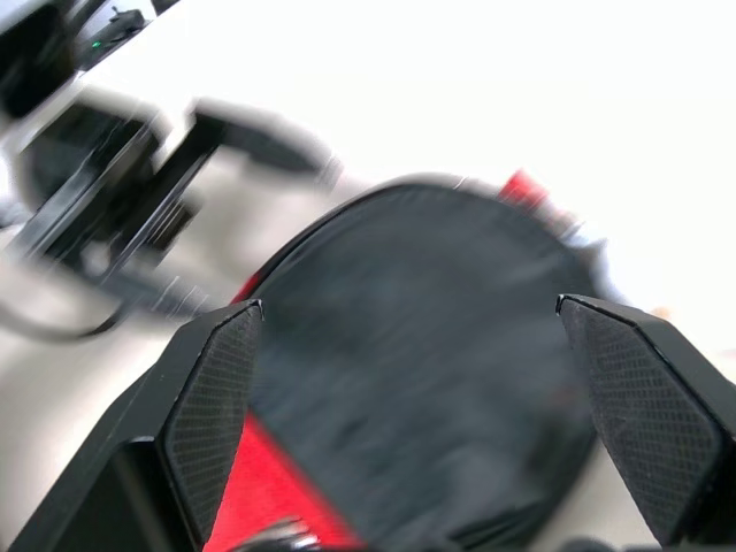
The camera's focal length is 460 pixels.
In terms of distance from the camera, does the case near (414,380) exceed pixel (393,196)? Reply YES or NO. NO
What distance separates pixel (442,386) from the camera? 183 mm
Of the two, pixel (239,370) and pixel (151,483), which one is farther back? pixel (239,370)
Could you estimate how far pixel (55,202) is from the camera? 163 mm
Could you check if pixel (651,484) is closer to the camera than 120 mm? Reply YES or NO. YES
Quick one: depth of pixel (206,336)? 76 mm
